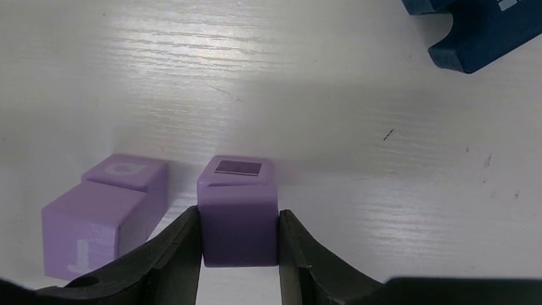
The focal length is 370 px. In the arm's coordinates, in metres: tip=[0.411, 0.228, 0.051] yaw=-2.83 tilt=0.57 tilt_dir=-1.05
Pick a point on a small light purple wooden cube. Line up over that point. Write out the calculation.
Small light purple wooden cube: pixel (237, 188)
Where the gripper would land: (240, 216)
Gap right in the image ~ -0.001 m
Gap up in the image ~ 0.014 m
Image right, in the arm's axes = (cos(yaw), sin(yaw)) = (cos(-2.83), sin(-2.83)) = (-0.952, -0.307)
Image up, in the arm's axes = (-sin(yaw), cos(yaw)) = (0.307, -0.952)
Move = gap right * image right + gap up * image up = -0.001 * (-0.952, -0.307) + 0.014 * (0.307, -0.952) = (0.005, -0.013) m
Goal = tip + move = (0.411, 0.228) + (0.005, -0.013) = (0.416, 0.215) m
Distance to move = sqrt(0.005**2 + (-0.013)**2) = 0.014 m
Already lined up (within 0.02 m)? 0.014 < 0.02, so yes
